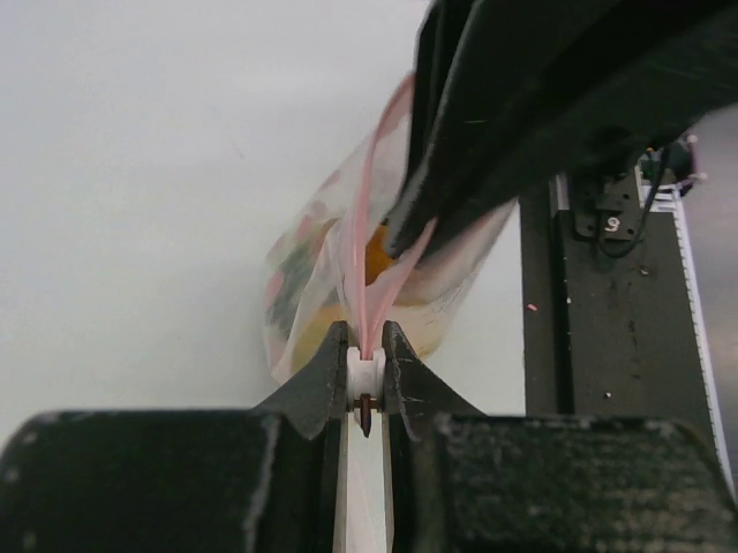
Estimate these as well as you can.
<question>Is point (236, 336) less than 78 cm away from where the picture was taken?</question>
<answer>Yes</answer>
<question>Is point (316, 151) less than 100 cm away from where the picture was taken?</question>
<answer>Yes</answer>
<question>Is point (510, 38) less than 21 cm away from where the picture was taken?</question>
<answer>Yes</answer>
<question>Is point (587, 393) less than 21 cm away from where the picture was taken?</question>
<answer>No</answer>
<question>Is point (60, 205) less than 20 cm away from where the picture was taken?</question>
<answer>No</answer>
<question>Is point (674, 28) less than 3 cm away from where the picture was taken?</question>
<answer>No</answer>
